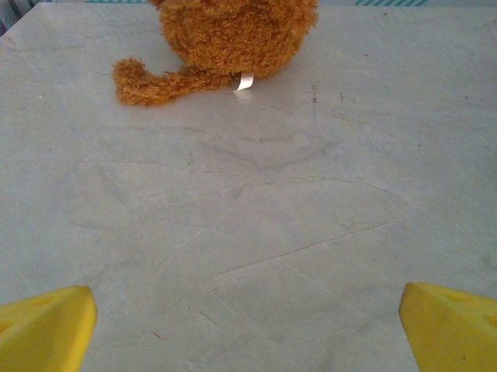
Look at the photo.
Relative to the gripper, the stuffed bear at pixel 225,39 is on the left.
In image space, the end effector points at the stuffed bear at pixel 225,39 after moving up.
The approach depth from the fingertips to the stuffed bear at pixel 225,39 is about 0.16 metres.
